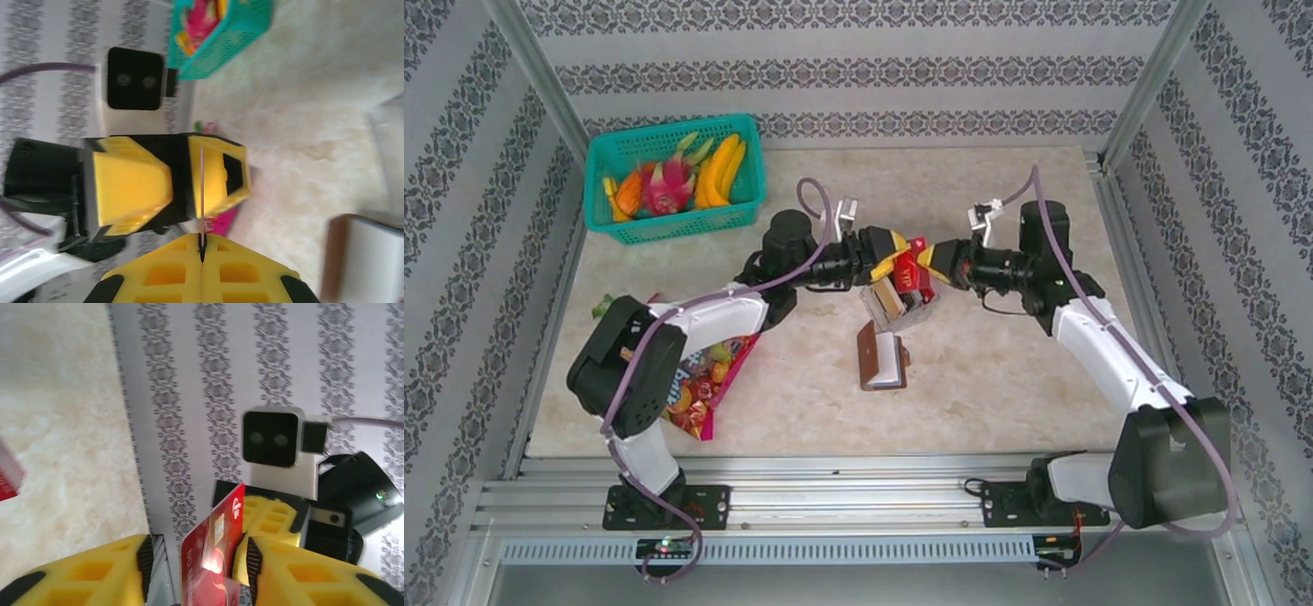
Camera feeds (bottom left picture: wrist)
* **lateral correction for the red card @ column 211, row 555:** 0.4cm right
